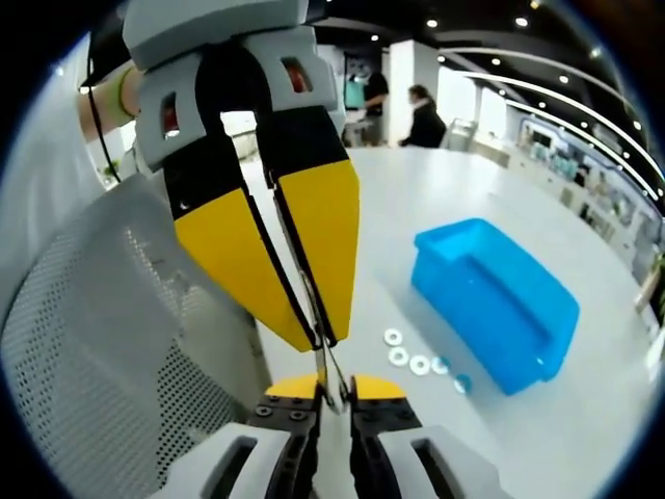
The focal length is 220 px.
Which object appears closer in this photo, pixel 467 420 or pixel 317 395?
pixel 317 395

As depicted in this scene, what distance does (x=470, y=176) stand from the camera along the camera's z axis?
0.54 metres

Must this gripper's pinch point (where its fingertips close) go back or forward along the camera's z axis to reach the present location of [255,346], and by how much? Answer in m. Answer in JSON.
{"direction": "forward", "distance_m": 0.047}

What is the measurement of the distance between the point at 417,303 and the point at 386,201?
8.77 inches

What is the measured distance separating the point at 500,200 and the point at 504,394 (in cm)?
48.9

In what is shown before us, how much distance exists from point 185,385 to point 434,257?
0.22m

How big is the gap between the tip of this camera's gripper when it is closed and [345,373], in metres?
0.03

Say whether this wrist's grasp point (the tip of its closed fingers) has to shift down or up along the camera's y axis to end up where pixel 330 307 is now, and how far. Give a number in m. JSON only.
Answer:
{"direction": "up", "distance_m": 0.051}

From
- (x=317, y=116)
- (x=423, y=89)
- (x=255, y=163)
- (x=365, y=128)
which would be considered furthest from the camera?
(x=365, y=128)

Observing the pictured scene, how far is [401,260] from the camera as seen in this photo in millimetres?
245

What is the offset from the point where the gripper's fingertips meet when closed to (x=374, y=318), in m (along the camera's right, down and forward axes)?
(0.031, -0.016, 0.061)

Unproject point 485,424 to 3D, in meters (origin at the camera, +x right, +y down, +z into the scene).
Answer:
(0.114, 0.119, 0.104)

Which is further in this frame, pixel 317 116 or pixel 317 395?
pixel 317 395

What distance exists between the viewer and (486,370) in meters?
0.14

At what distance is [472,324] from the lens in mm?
149

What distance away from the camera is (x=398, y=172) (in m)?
0.50

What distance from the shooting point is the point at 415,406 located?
0.13m

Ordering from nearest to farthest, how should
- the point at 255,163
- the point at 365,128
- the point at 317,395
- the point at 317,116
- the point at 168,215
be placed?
the point at 317,116
the point at 317,395
the point at 168,215
the point at 255,163
the point at 365,128

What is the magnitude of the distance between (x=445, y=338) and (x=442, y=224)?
8.09 inches

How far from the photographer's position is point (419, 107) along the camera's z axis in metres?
1.33

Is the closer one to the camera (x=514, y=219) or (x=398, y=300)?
(x=398, y=300)

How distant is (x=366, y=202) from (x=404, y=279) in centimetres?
18.4

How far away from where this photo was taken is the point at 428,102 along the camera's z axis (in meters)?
1.28

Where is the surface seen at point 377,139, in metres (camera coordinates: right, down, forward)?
(0.522, -1.546, 2.333)

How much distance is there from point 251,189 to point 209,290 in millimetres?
306

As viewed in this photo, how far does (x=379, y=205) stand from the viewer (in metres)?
0.35

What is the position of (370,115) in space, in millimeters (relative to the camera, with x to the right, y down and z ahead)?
(393, -1669, 2004)
